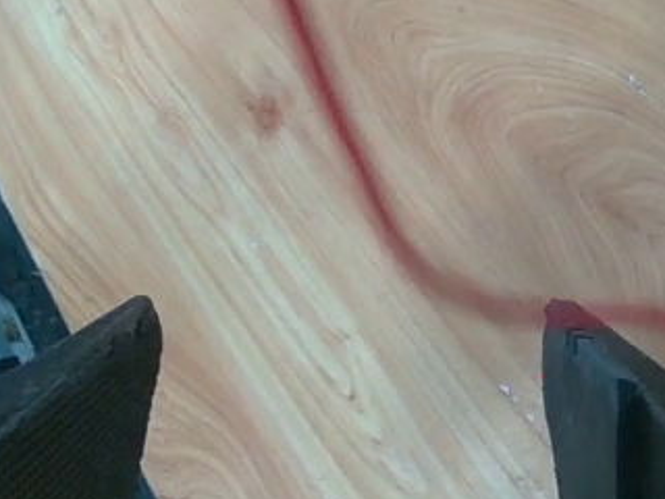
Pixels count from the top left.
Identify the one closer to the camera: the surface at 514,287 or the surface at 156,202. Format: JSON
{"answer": "surface at 514,287"}
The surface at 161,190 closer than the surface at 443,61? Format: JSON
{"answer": false}
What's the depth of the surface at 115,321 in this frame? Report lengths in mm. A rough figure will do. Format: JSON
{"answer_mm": 132}
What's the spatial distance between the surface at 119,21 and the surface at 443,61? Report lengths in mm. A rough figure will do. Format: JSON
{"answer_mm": 158}
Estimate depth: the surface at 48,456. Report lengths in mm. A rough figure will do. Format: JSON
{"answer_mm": 102}
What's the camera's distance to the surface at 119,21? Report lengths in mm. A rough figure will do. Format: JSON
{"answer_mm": 361}
